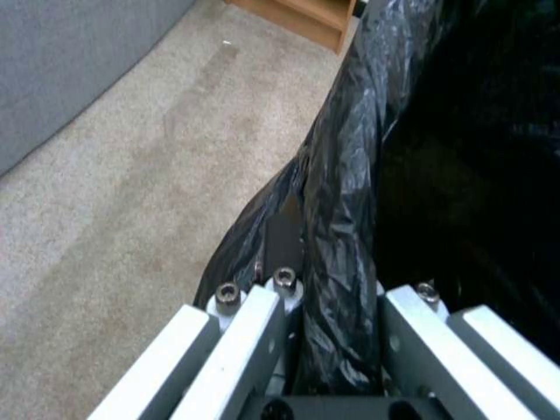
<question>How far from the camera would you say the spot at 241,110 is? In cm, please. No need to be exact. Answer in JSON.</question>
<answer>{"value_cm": 64}</answer>
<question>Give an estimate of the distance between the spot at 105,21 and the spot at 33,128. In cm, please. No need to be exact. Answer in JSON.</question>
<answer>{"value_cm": 19}</answer>
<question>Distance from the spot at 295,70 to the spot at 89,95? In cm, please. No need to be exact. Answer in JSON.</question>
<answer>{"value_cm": 50}</answer>
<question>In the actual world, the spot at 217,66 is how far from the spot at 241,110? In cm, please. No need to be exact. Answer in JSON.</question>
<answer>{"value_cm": 14}</answer>
